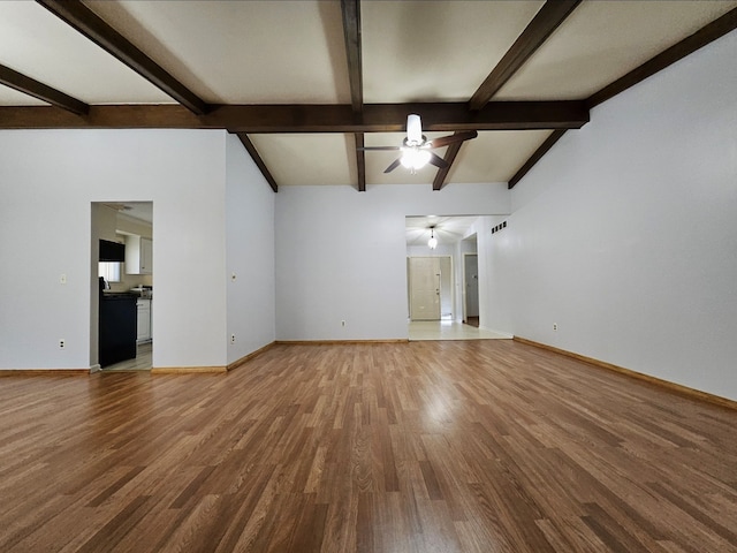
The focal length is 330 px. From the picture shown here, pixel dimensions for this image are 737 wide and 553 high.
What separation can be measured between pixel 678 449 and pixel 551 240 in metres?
3.54

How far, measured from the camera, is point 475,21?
2695mm

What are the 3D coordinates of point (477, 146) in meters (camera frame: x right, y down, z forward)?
(1.64, -1.95, 5.02)

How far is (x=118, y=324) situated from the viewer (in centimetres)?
457

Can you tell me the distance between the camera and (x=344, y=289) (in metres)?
5.93

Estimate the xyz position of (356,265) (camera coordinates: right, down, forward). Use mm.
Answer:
(-215, -195, 5949)

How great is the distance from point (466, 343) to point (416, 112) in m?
3.69

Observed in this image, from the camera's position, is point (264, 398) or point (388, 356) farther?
point (388, 356)

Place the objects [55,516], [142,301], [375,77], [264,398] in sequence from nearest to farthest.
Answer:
[55,516] → [264,398] → [375,77] → [142,301]

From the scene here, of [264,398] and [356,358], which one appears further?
[356,358]

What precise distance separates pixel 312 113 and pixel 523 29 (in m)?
2.27

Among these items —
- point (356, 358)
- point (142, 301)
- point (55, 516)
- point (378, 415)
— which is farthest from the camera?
point (142, 301)

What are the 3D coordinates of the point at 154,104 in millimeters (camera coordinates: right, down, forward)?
(-2449, -1974, 3828)

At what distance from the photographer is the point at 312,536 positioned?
3.91 ft

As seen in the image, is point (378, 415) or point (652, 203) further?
point (652, 203)

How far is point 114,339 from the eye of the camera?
4.51m

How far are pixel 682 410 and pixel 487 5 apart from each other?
3.33 meters

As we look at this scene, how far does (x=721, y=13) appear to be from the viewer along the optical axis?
252 cm

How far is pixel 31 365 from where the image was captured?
3.88 meters

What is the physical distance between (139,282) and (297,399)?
6.31 m

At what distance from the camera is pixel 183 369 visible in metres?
3.83

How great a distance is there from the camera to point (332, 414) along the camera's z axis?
2406 mm

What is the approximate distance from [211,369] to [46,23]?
3.35 m
